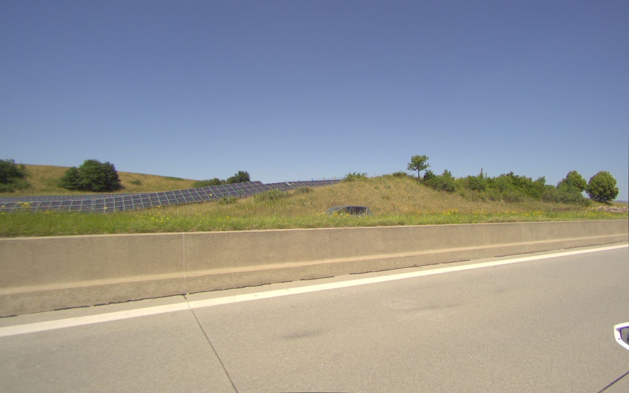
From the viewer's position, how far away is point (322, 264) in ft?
20.8

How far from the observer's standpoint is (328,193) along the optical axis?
41.0 metres

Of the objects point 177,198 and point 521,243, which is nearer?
point 521,243

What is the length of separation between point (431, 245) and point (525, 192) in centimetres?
7105

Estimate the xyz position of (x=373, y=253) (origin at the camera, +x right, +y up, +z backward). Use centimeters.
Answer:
(126, -115, -712)

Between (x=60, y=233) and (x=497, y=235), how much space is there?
1026cm

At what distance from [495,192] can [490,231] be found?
57.4m

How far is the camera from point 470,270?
6.94 meters

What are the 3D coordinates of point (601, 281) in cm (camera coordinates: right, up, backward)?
(558, -155, -631)

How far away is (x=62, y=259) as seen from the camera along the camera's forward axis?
4.37 metres

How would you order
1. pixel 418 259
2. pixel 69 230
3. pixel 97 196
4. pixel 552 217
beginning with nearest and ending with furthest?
pixel 69 230 < pixel 418 259 < pixel 552 217 < pixel 97 196

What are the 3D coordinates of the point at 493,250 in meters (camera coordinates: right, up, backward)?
(5.09, -1.43, -9.30)

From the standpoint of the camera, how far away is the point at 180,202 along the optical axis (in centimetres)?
4102

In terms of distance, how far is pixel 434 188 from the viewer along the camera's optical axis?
5527cm

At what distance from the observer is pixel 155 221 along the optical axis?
5327 mm

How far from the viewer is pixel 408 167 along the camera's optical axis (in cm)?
5736

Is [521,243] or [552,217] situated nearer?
[521,243]

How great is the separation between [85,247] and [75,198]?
154 ft

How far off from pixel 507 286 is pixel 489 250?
3802 millimetres

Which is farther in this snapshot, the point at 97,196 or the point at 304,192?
the point at 97,196

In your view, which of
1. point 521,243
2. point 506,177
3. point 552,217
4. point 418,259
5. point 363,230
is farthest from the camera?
point 506,177

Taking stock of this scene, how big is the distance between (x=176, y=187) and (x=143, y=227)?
4719 cm

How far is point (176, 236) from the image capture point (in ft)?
16.6
